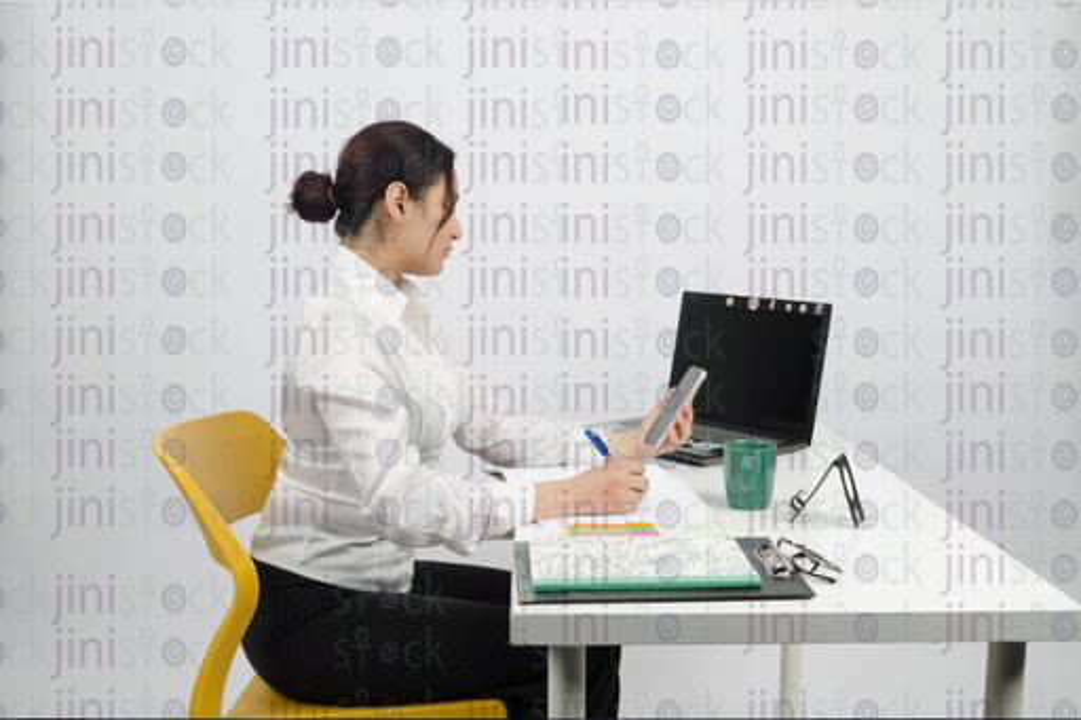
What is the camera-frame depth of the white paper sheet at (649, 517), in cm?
130.5
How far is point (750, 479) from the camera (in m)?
1.35
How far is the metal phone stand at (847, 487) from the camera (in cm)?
130.7
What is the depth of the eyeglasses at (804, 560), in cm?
108.9
